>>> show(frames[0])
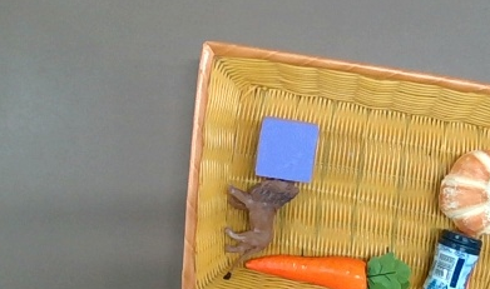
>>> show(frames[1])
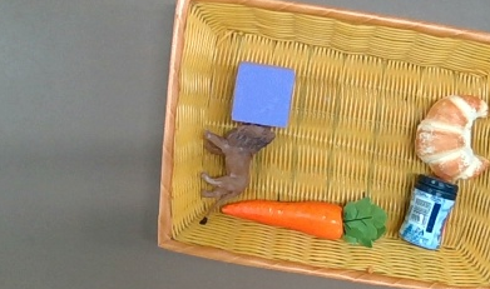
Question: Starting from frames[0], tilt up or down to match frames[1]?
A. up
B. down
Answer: B

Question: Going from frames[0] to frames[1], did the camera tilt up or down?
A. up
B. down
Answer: B

